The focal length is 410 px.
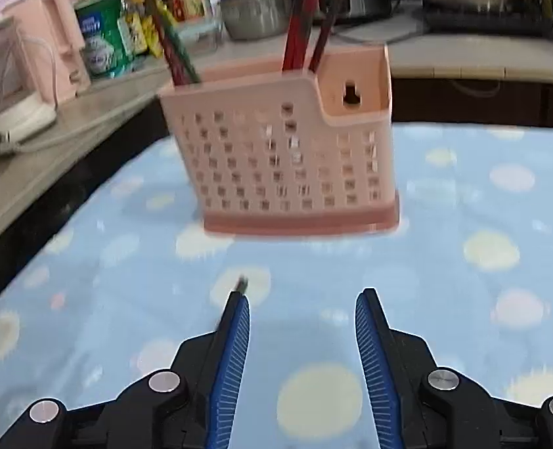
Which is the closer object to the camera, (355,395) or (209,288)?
(355,395)

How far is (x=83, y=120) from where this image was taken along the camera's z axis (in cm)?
59.2

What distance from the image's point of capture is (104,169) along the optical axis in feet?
2.339

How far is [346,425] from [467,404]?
174 millimetres

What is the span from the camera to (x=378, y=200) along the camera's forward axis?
333 millimetres

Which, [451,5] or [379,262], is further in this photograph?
[451,5]

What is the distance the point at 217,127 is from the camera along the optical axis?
0.320 metres

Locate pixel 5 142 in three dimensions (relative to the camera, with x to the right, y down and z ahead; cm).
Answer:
(-43.1, -12.3, 53.1)

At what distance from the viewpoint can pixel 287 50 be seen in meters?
0.266

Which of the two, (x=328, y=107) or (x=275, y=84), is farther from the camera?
(x=328, y=107)

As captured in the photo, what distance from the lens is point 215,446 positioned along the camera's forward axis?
0.069m

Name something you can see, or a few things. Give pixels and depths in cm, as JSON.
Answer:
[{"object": "counter", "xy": [530, 52], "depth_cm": 58.5}, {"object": "holder", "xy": [287, 157], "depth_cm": 32.1}]

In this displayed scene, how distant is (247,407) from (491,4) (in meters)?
0.827

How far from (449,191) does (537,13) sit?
628 mm

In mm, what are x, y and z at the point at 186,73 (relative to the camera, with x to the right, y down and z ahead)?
(-83, -137, 347)

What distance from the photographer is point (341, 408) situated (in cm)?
22.8

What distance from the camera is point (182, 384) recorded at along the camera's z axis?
0.255ft

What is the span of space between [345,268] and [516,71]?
469 millimetres
